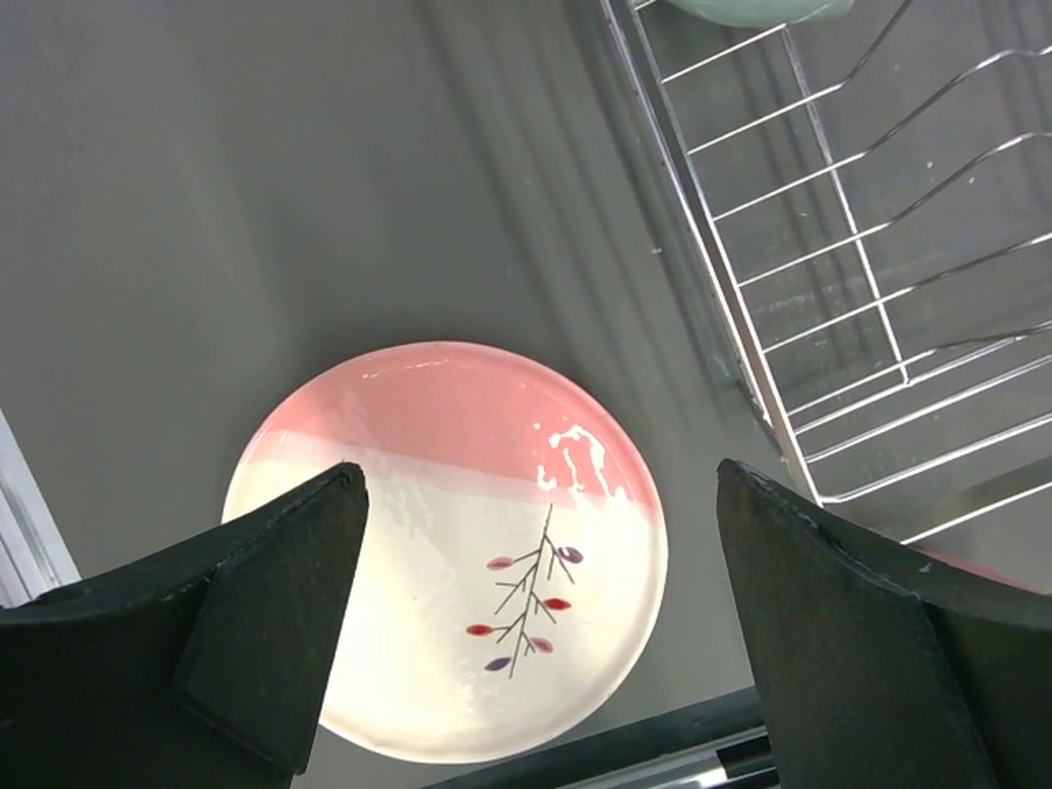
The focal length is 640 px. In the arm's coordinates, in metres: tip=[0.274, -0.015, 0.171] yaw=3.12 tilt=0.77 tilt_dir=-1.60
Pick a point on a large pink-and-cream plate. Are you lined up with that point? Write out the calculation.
Large pink-and-cream plate: pixel (510, 582)
Where the gripper would land if it went straight down: (538, 404)
Error right in the picture ≈ -0.014 m
Error up in the picture ≈ -0.086 m
Picture right, in the arm's axes = (cos(yaw), sin(yaw)) = (cos(3.12), sin(3.12)) = (-1.000, 0.022)
Picture up, in the arm's axes = (-sin(yaw), cos(yaw)) = (-0.022, -1.000)
Move = error right · picture right + error up · picture up = -0.014 · (-1.000, 0.022) + (-0.086) · (-0.022, -1.000) = (0.016, 0.086) m
Target = tip + move = (0.274, -0.015) + (0.016, 0.086) = (0.290, 0.071) m
Distance to move = √(0.016² + 0.086²) = 0.087 m
Lined up (within 0.02 m)? 0.087 ≥ 0.02, so no
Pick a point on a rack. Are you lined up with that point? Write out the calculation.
Rack: pixel (896, 354)
Where the gripper would land if it went straight down: (538, 404)
Error right in the picture ≈ 0.169 m
Error up in the picture ≈ 0.023 m
Picture right, in the arm's axes = (cos(yaw), sin(yaw)) = (cos(3.12), sin(3.12)) = (-1.000, 0.022)
Picture up, in the arm's axes = (-sin(yaw), cos(yaw)) = (-0.022, -1.000)
Move = error right · picture right + error up · picture up = 0.169 · (-1.000, 0.022) + 0.023 · (-0.022, -1.000) = (-0.170, -0.019) m
Target = tip + move = (0.274, -0.015) + (-0.170, -0.019) = (0.104, -0.034) m
Distance to move = √((-0.170)² + (-0.019)²) = 0.171 m
Lined up (within 0.02 m)? 0.171 ≥ 0.02, so no
